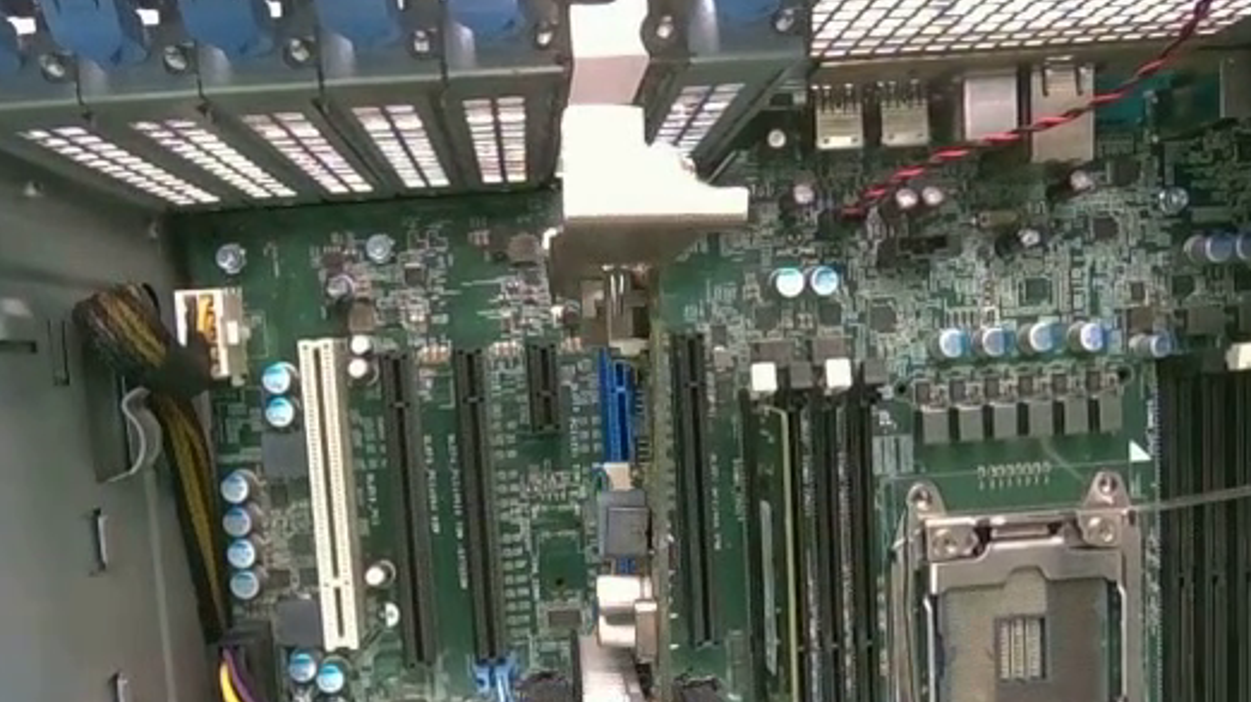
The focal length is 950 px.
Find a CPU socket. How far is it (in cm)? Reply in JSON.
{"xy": [1029, 693], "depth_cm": 27.8}
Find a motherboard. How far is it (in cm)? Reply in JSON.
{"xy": [899, 434], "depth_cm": 27.3}
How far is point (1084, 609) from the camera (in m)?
0.28
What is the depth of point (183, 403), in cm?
24.4
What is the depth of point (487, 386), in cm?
26.8
